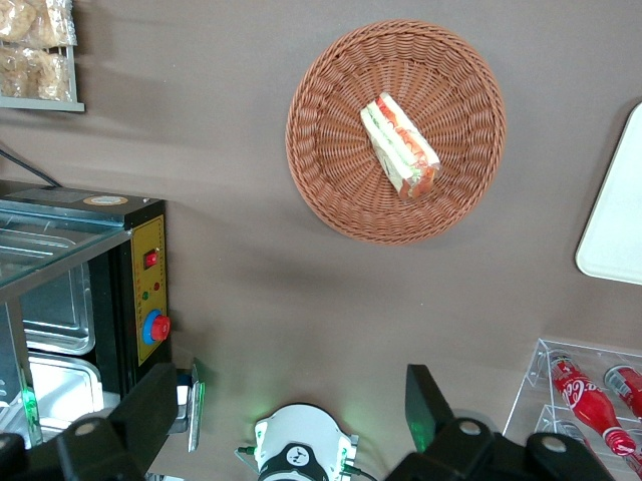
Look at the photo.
[request] Find a sandwich. Give the pixel, then the depth in millimetres.
[reply] (400, 145), 478 millimetres
[request] Locate the round reddish-brown wicker basket and estimate the distance from the camera (millimetres).
[reply] (331, 191), 588 millimetres
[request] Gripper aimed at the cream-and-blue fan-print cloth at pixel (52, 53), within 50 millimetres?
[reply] This photo doesn't show any cream-and-blue fan-print cloth.
